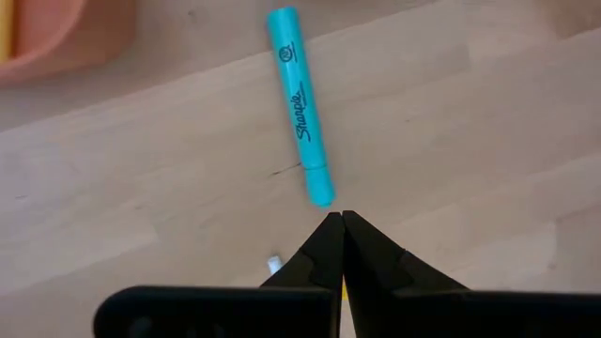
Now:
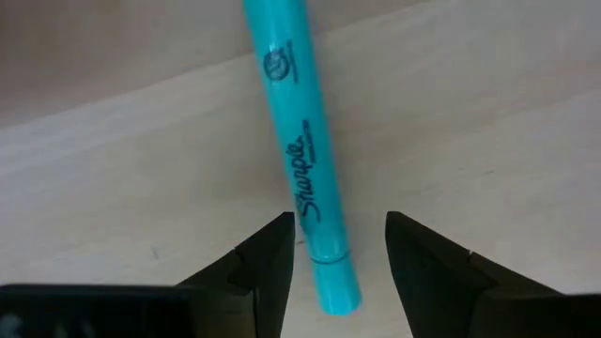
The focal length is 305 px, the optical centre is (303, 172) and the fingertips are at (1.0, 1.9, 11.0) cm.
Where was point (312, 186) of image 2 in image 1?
[305, 119]
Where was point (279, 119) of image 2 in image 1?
[287, 83]
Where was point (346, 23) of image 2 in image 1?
[321, 34]
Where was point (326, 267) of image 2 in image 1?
[312, 171]
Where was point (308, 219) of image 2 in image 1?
[303, 139]
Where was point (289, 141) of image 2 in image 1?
[292, 94]
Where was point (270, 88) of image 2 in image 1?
[283, 66]
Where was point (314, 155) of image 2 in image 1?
[305, 101]
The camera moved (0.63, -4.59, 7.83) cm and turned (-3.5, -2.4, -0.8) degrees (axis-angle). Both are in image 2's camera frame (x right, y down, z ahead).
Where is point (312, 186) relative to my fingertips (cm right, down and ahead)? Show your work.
Same point in image 1: (305, 119)
Lens distortion: small
With the camera's turn undone = (305, 119) rotated by (3.5, 2.4, 0.8) degrees = (319, 100)
Parallax in y = 100 - 186 = -86 px
Pixels from centre = 100 - 172 = -72 px
Depth = (focal length * move down - pixels from centre * move ahead) / parallax = (305 * (-4.59) - (-72) * 7.83) / (-86) = (-1399.95 - (-563.76)) / (-86) = -836.19 / (-86) = 9.7 cm
Right of the camera = (x - centre x) * depth / focal length = (312 - 303) * 9.7 / 305 = 0.3 cm
Down from the camera = (y - centre y) * depth / focal length = (186 - 172) * 9.7 / 305 = 0.4 cm
From the fingertips = (right, down, depth) - fingertips = (0.3, 0.4, 9.7) - (1.0, 1.9, 11.0) = (-0.7, -1.5, -1.3) cm
Between the fingers? maybe
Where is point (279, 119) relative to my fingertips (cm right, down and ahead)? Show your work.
Same point in image 1: (287, 83)
Lens distortion: small
With the camera's turn undone = (287, 83) rotated by (3.5, 2.4, 0.8) degrees = (301, 62)
Parallax in y = 62 - 119 = -57 px
Pixels from centre = 62 - 172 = -110 px
Depth = (focal length * move down - pixels from centre * move ahead) / parallax = (305 * (-4.59) - (-110) * 7.83) / (-57) = (-1399.95 - (-861.3)) / (-57) = -538.65 / (-57) = 9.4 cm
Right of the camera = (x - centre x) * depth / focal length = (279 - 303) * 9.4 / 305 = -0.7 cm
Down from the camera = (y - centre y) * depth / focal length = (119 - 172) * 9.4 / 305 = -1.6 cm
From the fingertips = (right, down, depth) - fingertips = (-0.7, -1.6, 9.4) - (1.0, 1.9, 11.0) = (-1.7, -3.5, -1.6) cm
Between the fingers? no
